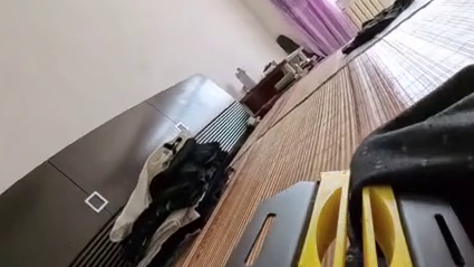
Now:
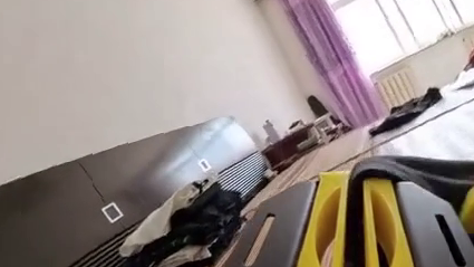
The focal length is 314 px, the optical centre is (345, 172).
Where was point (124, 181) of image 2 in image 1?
[108, 171]
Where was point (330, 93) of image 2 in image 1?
[298, 27]
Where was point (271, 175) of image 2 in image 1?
[254, 123]
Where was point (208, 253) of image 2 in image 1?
[196, 213]
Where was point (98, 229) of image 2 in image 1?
[87, 223]
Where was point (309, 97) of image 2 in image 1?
[277, 37]
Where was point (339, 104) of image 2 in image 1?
[309, 36]
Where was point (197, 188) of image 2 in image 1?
[170, 149]
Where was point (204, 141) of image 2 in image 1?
[180, 107]
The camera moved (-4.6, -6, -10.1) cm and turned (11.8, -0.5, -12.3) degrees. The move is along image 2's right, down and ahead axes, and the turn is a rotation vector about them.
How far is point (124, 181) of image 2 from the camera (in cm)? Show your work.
Match in image 1: (108, 171)
Lens distortion: too large to triangulate
Estimated depth ≈ 143.4 cm
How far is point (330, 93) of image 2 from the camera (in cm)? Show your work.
Match in image 1: (298, 27)
Lens distortion: too large to triangulate
Estimated depth ≈ 553.4 cm
